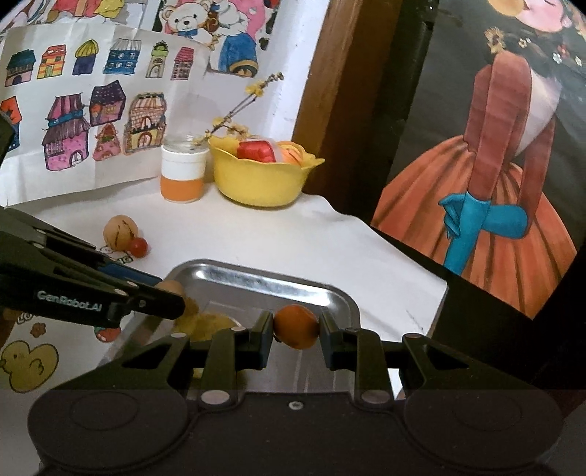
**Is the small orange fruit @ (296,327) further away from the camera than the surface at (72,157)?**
No.

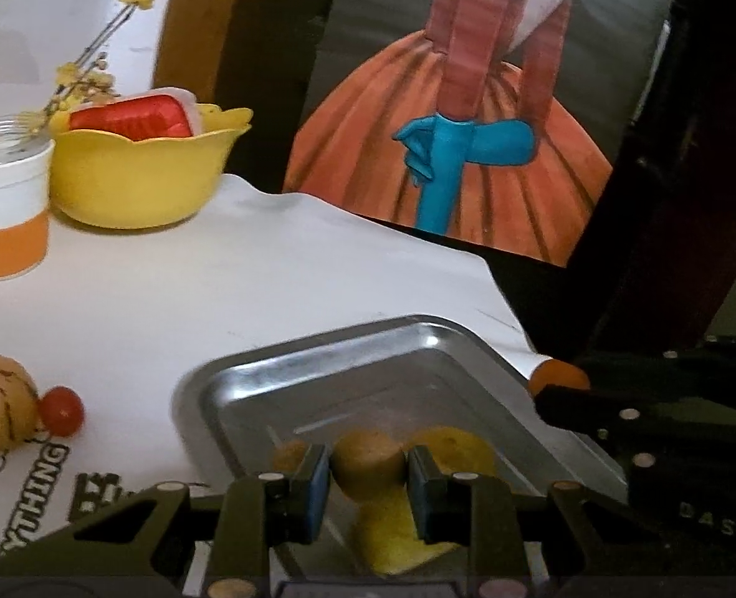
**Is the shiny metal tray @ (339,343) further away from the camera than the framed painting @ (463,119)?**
No.

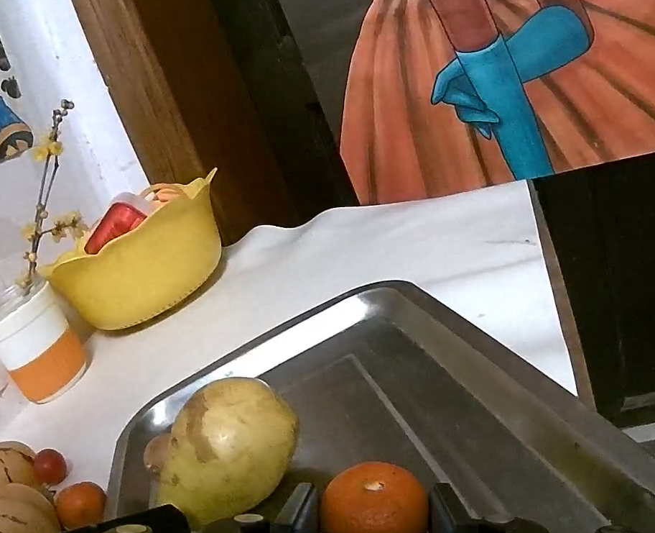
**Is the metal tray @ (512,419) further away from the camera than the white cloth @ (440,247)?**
No.

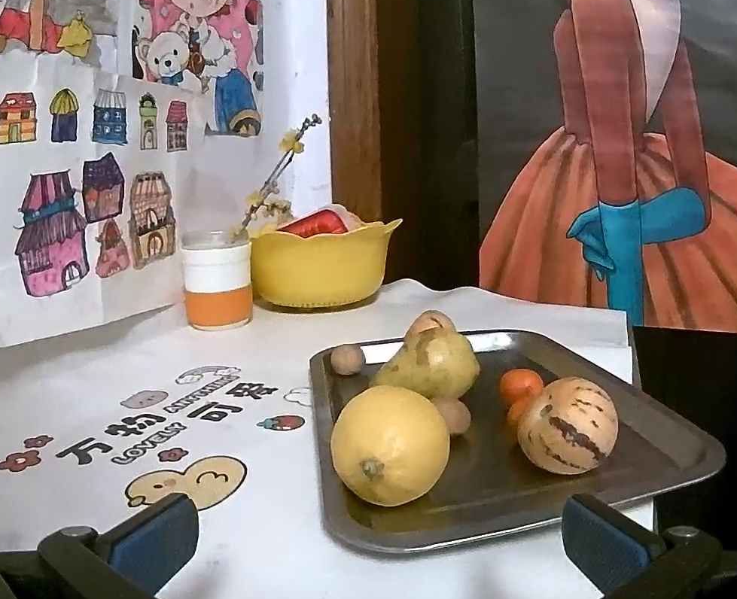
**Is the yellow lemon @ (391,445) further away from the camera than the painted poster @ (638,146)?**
No.

